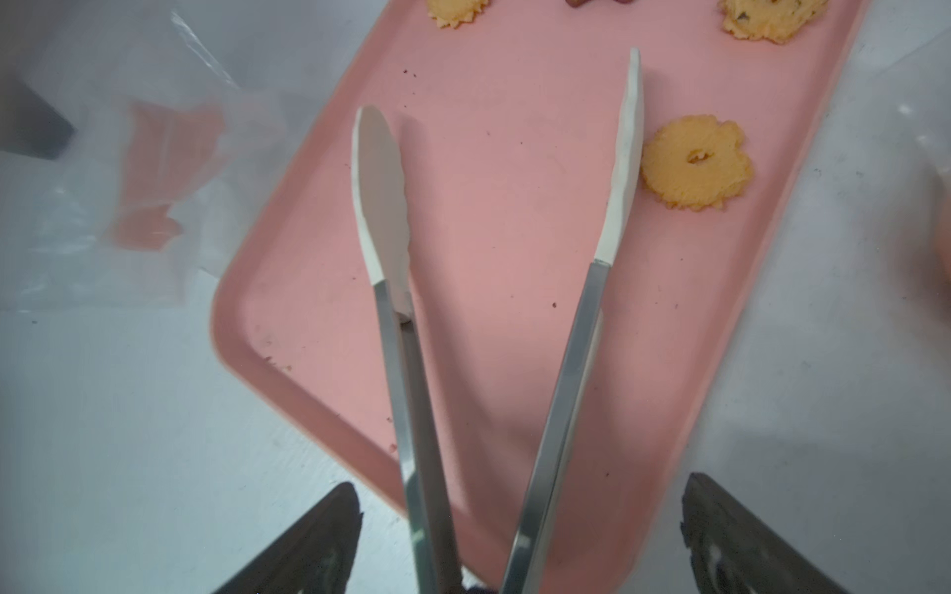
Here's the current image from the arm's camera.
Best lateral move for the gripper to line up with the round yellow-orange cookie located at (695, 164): right.
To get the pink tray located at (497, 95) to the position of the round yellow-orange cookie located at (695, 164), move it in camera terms 8.5 centimetres right, 4.7 centimetres down and 3.3 centimetres back.
